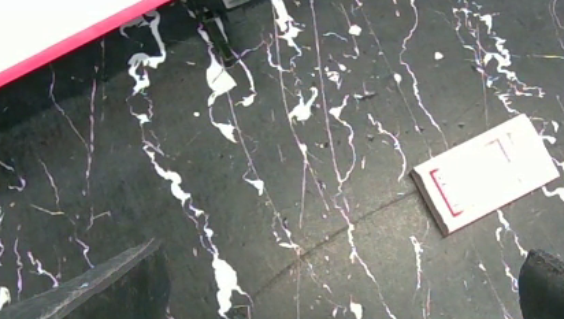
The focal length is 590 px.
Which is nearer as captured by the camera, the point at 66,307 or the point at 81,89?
the point at 66,307

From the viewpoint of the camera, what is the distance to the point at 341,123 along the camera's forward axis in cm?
32.1

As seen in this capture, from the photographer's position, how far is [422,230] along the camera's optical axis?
30.5cm

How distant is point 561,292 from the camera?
0.113 metres

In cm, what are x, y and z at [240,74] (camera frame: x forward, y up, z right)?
(33.1, 4.6, -2.2)

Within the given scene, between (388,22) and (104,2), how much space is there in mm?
149

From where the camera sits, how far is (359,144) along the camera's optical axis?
31.8 cm

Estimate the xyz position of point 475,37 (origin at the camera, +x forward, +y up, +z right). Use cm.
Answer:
(32.9, 6.9, 11.0)

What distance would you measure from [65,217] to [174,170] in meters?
0.060

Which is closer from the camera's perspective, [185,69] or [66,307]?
[66,307]

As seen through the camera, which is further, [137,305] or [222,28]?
[222,28]

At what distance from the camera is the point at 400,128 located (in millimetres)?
319

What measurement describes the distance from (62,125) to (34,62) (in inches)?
1.87

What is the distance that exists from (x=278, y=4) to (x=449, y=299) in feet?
0.613

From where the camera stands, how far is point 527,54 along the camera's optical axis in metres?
0.325

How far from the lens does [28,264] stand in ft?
1.029

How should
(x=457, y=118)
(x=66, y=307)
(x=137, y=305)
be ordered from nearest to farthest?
1. (x=66, y=307)
2. (x=137, y=305)
3. (x=457, y=118)

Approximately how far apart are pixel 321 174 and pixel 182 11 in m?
0.120

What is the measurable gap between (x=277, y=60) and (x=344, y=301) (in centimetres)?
13.5

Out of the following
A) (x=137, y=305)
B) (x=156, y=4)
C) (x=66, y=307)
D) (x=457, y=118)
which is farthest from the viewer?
(x=457, y=118)

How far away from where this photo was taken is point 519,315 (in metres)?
0.292

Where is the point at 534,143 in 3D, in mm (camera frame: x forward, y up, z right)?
(301, 9, 134)

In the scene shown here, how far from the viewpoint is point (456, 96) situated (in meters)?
0.321
